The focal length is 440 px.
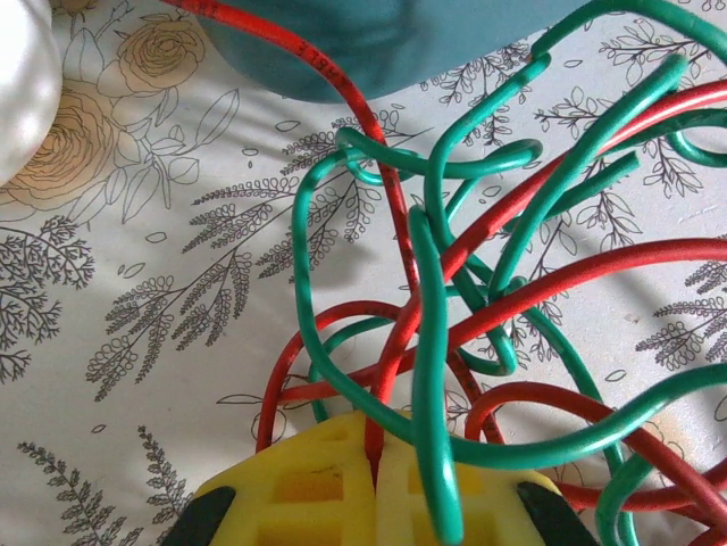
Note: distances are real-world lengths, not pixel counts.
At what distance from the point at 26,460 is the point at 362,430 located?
0.083 metres

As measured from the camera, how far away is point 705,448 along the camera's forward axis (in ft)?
0.330

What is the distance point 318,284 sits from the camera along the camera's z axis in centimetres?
11.3

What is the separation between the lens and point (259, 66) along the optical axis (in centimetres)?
11.2

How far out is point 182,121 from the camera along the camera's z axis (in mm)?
128

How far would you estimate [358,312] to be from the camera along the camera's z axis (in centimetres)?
10.5

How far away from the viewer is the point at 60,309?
0.369 ft

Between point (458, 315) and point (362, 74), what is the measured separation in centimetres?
6.7

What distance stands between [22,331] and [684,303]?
16.7cm

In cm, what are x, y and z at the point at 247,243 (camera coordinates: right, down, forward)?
(-3.2, -0.8, 11.7)

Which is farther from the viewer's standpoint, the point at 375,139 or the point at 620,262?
the point at 375,139

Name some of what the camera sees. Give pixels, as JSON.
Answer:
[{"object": "red cable", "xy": [400, 228]}]

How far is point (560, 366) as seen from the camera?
10.6 centimetres

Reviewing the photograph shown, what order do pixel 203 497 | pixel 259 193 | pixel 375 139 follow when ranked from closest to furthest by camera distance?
pixel 203 497
pixel 375 139
pixel 259 193

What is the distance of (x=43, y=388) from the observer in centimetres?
10.7

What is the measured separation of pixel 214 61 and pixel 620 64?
0.401ft

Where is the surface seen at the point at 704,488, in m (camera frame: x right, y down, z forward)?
(0.048, 0.031, 0.063)

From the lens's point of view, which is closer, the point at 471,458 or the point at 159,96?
the point at 471,458
